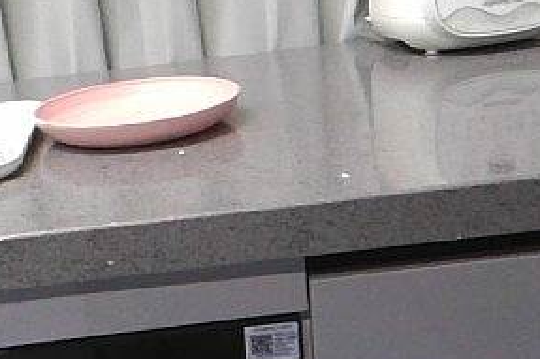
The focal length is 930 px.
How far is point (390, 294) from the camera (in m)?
0.672
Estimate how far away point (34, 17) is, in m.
1.243
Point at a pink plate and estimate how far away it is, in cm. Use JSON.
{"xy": [130, 100], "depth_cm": 98.3}
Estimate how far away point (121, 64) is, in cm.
128.7
